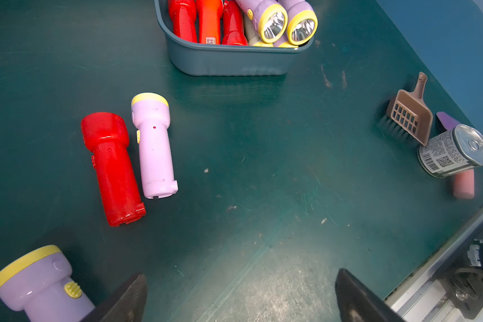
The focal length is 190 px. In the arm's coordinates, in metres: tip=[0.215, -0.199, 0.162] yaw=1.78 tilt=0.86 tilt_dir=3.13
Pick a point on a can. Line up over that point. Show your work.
Can: pixel (458, 150)
Spot straight below the gripper: (211, 248)
Offset right in the picture ~ 0.383 m
Offset up in the picture ~ 0.131 m
Picture right, in the arm's axes = (cos(yaw), sin(yaw)) = (cos(1.78), sin(1.78)) = (-0.208, 0.978)
Picture up, in the arm's axes = (-sin(yaw), cos(yaw)) = (-0.978, -0.208)
Move = offset right * picture right + offset up * picture up = 0.383 * (-0.208, 0.978) + 0.131 * (-0.978, -0.208) = (-0.208, 0.347) m
Goal = tip + move = (0.215, -0.199) + (-0.208, 0.347) = (0.007, 0.148) m
Distance to move = sqrt((-0.208)**2 + 0.347**2) = 0.405 m
Lined up before the move (within 0.02 m)? 0.405 >= 0.02, so no
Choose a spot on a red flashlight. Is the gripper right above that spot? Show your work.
Red flashlight: pixel (105, 132)
Spot straight below the gripper: (211, 248)
Offset right in the picture ~ -0.125 m
Offset up in the picture ~ 0.113 m
Picture right, in the arm's axes = (cos(yaw), sin(yaw)) = (cos(1.78), sin(1.78)) = (-0.208, 0.978)
Picture up, in the arm's axes = (-sin(yaw), cos(yaw)) = (-0.978, -0.208)
Move = offset right * picture right + offset up * picture up = -0.125 * (-0.208, 0.978) + 0.113 * (-0.978, -0.208) = (-0.085, -0.146) m
Goal = tip + move = (0.215, -0.199) + (-0.085, -0.146) = (0.130, -0.345) m
Distance to move = sqrt((-0.085)**2 + (-0.146)**2) = 0.169 m
Lined up (within 0.02 m)? 0.169 >= 0.02, so no
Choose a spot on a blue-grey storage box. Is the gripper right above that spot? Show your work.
Blue-grey storage box: pixel (201, 60)
Spot straight below the gripper: (211, 248)
Offset right in the picture ~ -0.030 m
Offset up in the picture ~ 0.233 m
Picture right, in the arm's axes = (cos(yaw), sin(yaw)) = (cos(1.78), sin(1.78)) = (-0.208, 0.978)
Picture up, in the arm's axes = (-sin(yaw), cos(yaw)) = (-0.978, -0.208)
Move = offset right * picture right + offset up * picture up = -0.030 * (-0.208, 0.978) + 0.233 * (-0.978, -0.208) = (-0.222, -0.078) m
Goal = tip + move = (0.215, -0.199) + (-0.222, -0.078) = (-0.007, -0.277) m
Distance to move = sqrt((-0.222)**2 + (-0.078)**2) = 0.235 m
Lined up (within 0.02 m)? 0.235 >= 0.02, so no
